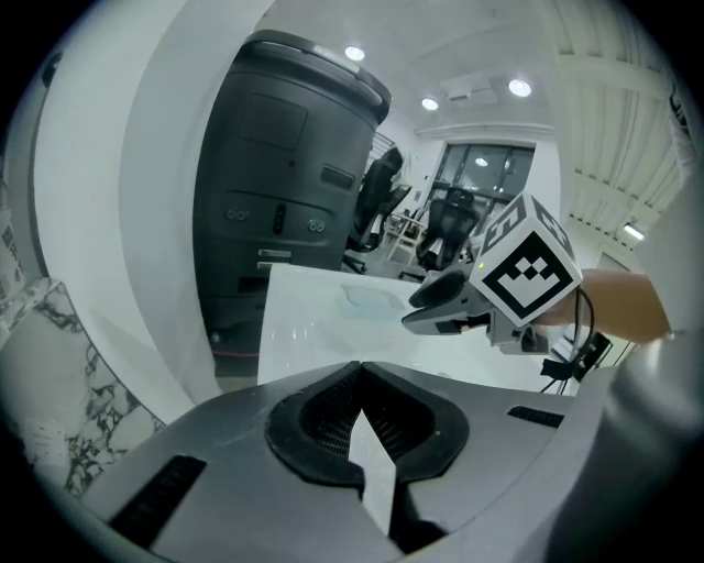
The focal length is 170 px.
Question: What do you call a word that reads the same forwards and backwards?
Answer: A palindrome

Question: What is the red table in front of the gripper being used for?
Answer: The table is white, not red; its use isn't clear.

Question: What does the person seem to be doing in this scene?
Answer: Working at a white table with handheld grippers

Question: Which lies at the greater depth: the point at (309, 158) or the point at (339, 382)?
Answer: The point at (309, 158).

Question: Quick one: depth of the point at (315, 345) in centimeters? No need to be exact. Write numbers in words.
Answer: Nineteen centimetres.

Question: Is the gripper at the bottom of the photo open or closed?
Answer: The gripper's tips look closed together.

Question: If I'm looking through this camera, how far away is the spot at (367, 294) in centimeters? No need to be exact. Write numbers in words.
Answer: Thirty-two centimetres.

